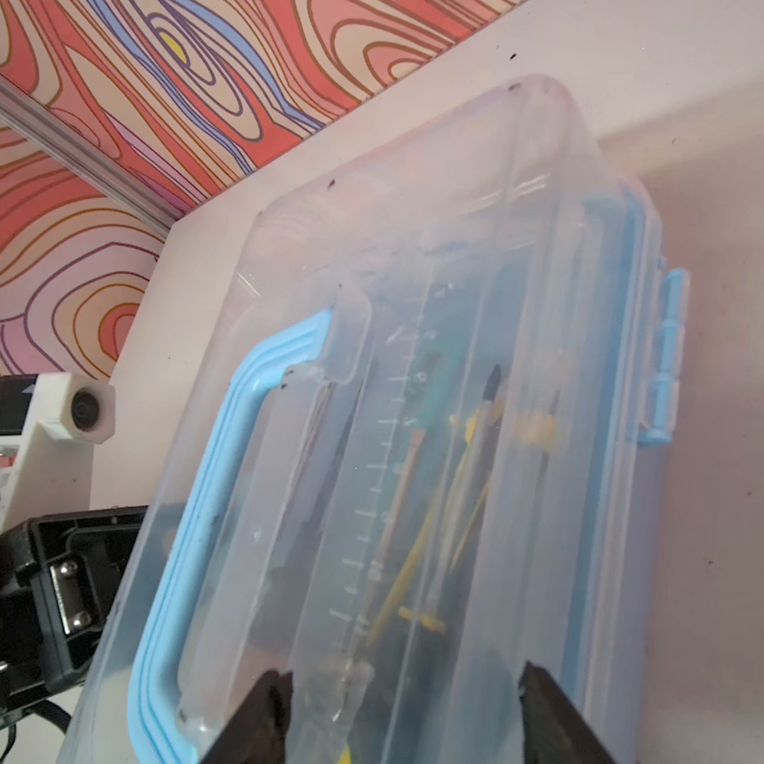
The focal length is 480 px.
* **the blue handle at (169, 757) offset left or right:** 6.1 cm to the left
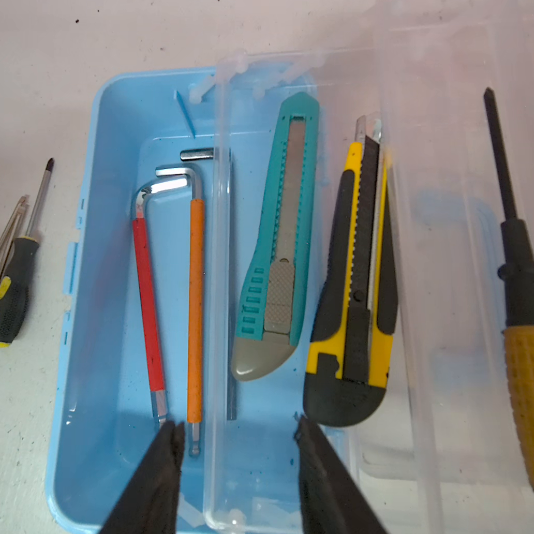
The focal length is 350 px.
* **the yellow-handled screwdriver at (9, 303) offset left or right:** 17.4 cm to the left
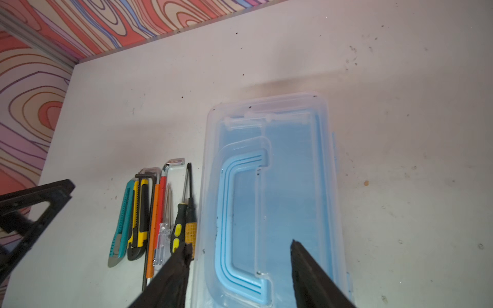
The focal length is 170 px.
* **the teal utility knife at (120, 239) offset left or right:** 22.9 cm to the left
